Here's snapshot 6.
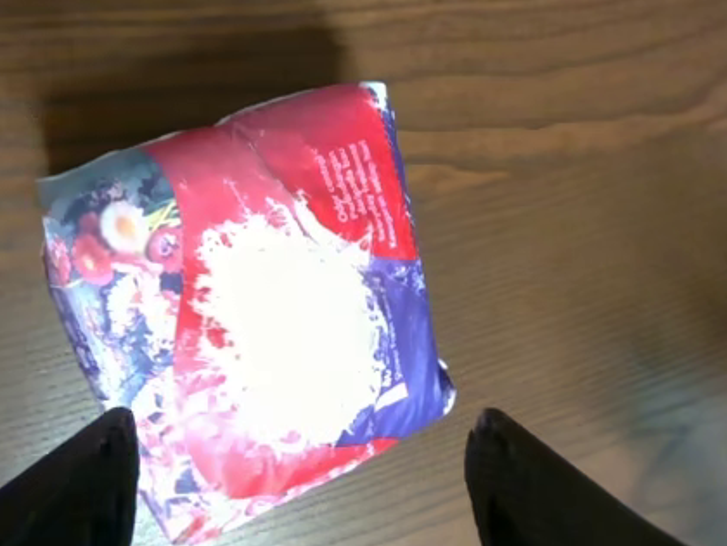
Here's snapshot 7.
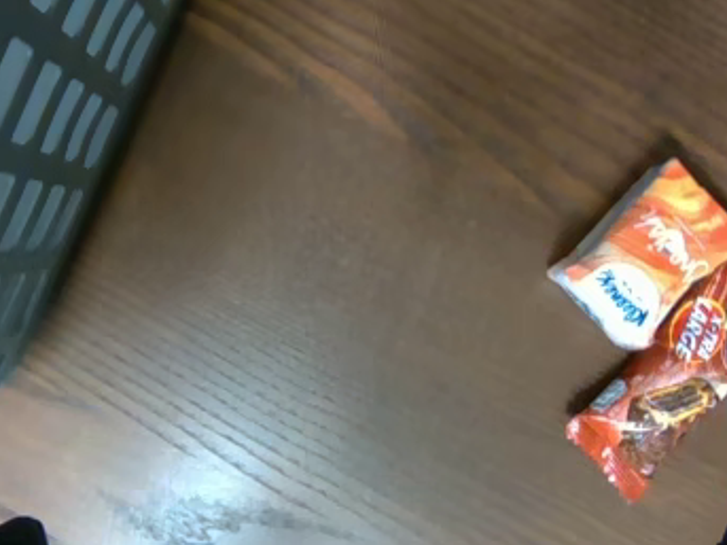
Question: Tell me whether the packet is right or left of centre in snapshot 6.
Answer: left

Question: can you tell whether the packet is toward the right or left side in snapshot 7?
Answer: right

